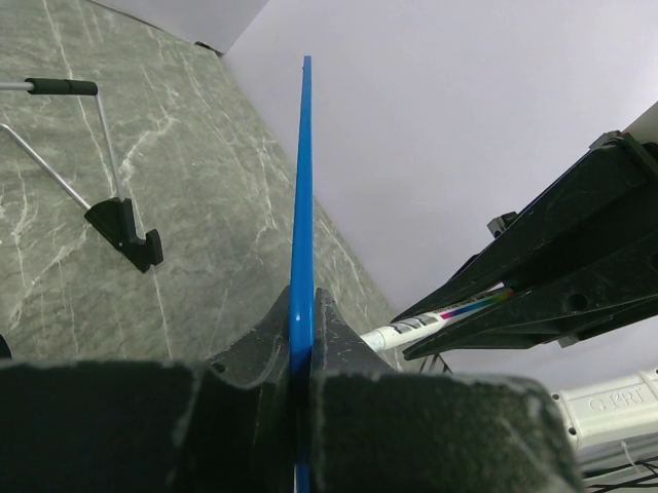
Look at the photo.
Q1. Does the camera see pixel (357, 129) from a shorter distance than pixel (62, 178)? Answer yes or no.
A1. No.

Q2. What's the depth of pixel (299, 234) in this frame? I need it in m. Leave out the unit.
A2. 0.122

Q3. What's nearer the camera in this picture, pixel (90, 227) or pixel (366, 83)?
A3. pixel (90, 227)

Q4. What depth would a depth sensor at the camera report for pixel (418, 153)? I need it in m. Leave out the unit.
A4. 0.702

